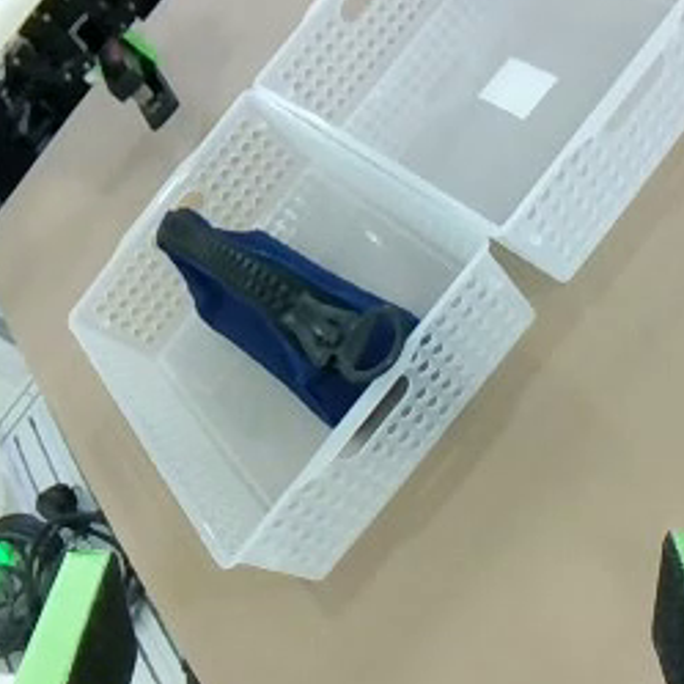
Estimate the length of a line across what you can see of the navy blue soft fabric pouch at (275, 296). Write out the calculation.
Actual size ≈ 7.4 cm
Endpoints: (245, 352), (300, 253)
Size in the image = √((300 - 245)² + (352 - 253)²) = 113 px
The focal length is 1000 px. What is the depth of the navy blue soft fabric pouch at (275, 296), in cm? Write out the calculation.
Depth = focal length × actual size / size in the image = 1000 × 7.4 / 113 = 65.5 cm
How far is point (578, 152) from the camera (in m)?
0.483
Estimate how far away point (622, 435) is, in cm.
47.1
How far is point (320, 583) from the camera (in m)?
0.537
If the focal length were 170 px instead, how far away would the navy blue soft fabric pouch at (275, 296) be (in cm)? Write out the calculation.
Depth = focal length × actual size / size in the image = 170 × 7.4 / 113 = 11.1 cm
